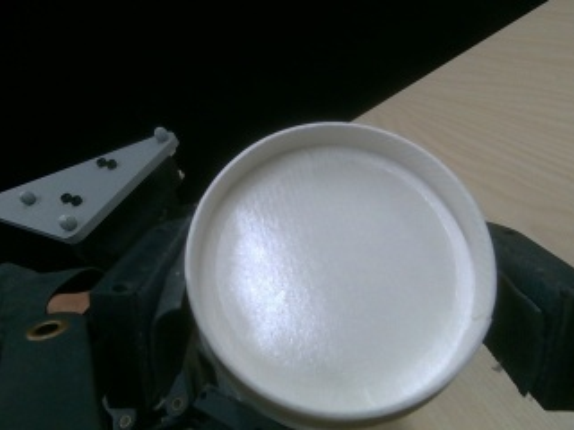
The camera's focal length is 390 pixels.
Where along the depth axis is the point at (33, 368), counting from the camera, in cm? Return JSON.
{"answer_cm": 5.4}
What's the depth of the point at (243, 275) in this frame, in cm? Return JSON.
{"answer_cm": 7.8}
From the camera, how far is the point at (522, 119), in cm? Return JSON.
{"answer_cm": 36.3}
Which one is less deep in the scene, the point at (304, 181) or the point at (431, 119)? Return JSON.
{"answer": "point at (304, 181)"}
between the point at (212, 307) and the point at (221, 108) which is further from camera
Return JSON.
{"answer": "point at (221, 108)"}
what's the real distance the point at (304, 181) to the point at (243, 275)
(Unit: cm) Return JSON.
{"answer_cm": 2.5}
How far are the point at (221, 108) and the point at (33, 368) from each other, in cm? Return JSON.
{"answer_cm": 65.5}
